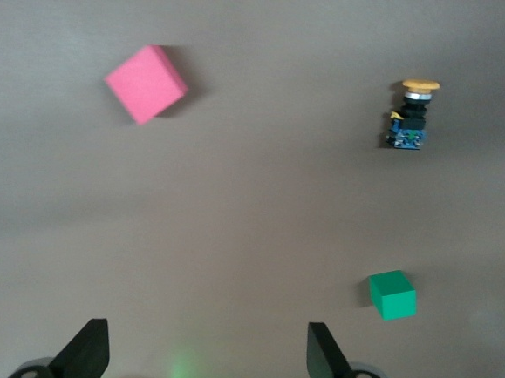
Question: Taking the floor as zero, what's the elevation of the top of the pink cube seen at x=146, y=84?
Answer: About 2.4 inches.

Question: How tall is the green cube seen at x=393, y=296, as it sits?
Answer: About 2.0 inches.

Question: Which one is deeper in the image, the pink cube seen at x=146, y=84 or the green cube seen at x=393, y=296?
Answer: The green cube.

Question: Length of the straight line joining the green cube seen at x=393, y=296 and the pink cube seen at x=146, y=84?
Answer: About 17.3 inches.

